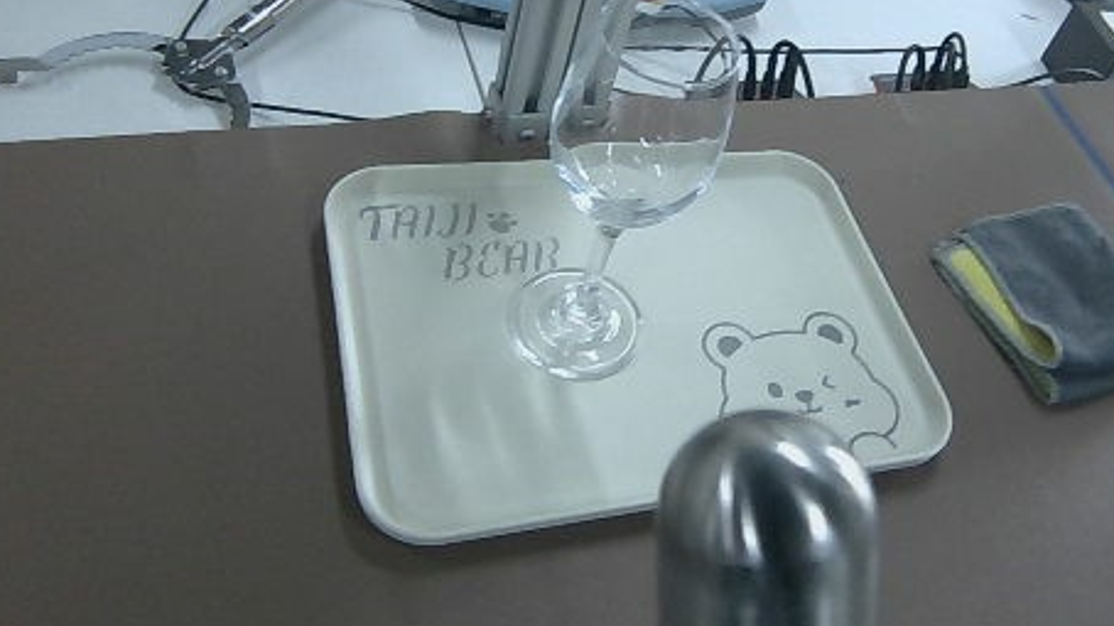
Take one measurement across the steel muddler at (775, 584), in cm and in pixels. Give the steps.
Actual span: about 2.7 cm
Opposite edges: (658, 584), (874, 584)
Span in the image = 874 - 658 = 216 px
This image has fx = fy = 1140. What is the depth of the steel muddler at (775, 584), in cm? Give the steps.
Distance = focal length * actual span / span in the image = 1140 * 2.7 / 216 = 14.2 cm
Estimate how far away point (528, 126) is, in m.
0.681
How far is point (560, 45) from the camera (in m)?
0.640
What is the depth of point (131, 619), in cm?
44.3
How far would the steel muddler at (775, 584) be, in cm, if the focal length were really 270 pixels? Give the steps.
Distance = focal length * actual span / span in the image = 270 * 2.7 / 216 = 3.4 cm
